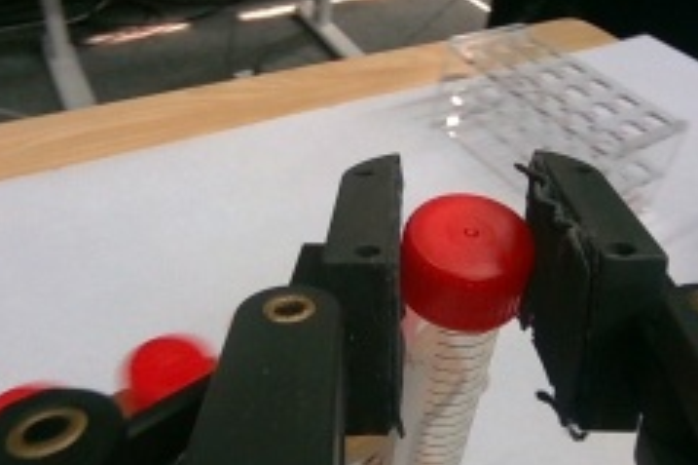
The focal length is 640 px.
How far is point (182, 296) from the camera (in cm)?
33.3
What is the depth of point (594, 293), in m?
0.073
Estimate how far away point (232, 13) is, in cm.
199.7
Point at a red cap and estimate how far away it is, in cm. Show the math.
Position in the image: (468, 250)
Edge pixels: (449, 325), (481, 197)
Size in pixels = √((481 − 449)² + (325 − 197)²) = 132 px
Real size ≈ 2.0 cm
Distance from the camera = focal length × real size / size in pixels = 640 × 2.0 / 132 = 9.7 cm
